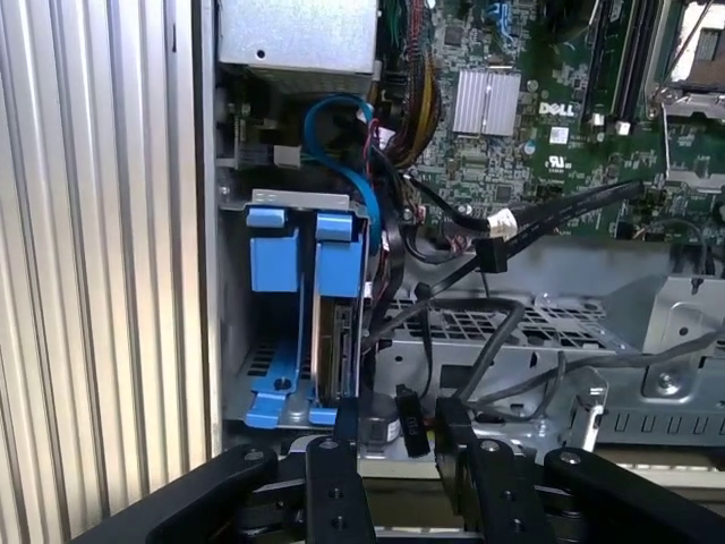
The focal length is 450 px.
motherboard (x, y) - (532, 81)
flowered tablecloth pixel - no flowered tablecloth visible
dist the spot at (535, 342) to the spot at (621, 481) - 208 millimetres
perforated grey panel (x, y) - (572, 322)
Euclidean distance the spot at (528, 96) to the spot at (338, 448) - 300 millimetres
